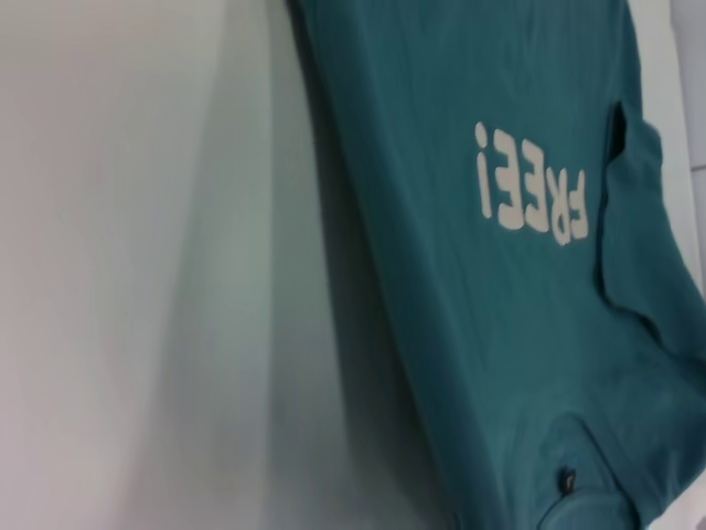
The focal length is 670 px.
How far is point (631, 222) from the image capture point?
0.536m

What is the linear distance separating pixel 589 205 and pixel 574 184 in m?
0.033

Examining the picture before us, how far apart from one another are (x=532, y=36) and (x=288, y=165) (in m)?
0.261

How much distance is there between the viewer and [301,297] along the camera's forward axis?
233 mm

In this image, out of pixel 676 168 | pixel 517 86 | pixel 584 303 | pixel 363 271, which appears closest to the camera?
pixel 363 271

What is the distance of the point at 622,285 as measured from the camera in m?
0.515

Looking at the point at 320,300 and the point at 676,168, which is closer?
the point at 320,300

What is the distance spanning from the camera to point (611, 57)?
1.825ft

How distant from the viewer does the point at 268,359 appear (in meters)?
0.218

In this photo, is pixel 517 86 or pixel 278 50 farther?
pixel 517 86

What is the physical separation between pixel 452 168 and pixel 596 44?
28.9 centimetres

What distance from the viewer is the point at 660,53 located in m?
0.767

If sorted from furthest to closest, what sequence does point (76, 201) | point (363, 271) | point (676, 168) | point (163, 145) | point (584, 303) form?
point (676, 168)
point (584, 303)
point (363, 271)
point (163, 145)
point (76, 201)

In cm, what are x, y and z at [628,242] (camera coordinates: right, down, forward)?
(22.1, -2.2, 53.0)

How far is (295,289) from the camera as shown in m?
0.231

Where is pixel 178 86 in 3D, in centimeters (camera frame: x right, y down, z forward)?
(-4.8, -5.3, 19.5)

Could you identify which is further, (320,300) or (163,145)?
(320,300)

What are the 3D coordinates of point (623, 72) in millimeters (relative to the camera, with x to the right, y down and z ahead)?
(230, -164, 562)

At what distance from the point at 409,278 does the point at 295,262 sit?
0.045 m

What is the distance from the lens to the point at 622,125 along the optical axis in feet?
1.800

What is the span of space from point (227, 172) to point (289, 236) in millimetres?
33

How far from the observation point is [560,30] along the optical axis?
475mm

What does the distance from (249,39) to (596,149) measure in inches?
14.31
